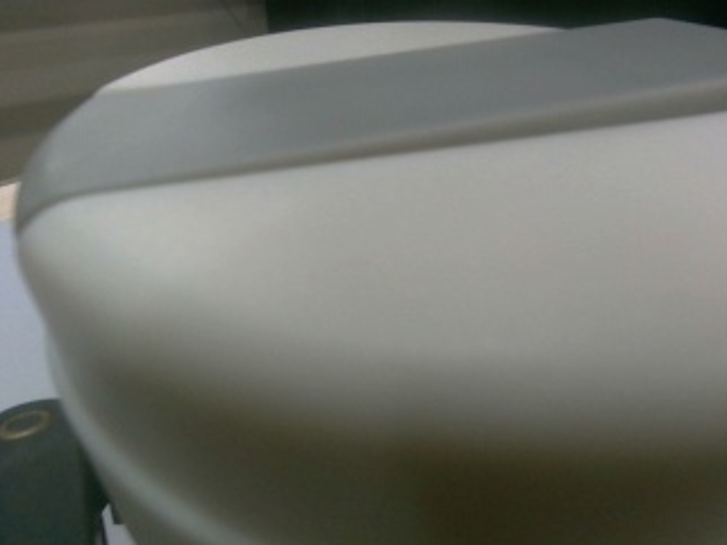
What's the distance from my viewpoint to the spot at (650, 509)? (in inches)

2.0 inches

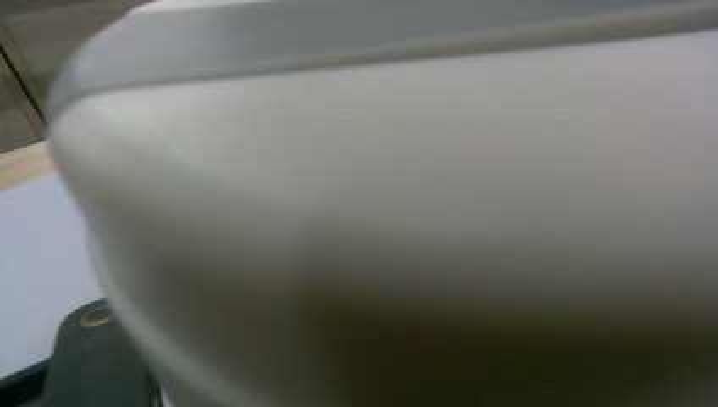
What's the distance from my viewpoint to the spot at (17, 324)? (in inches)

5.6 inches

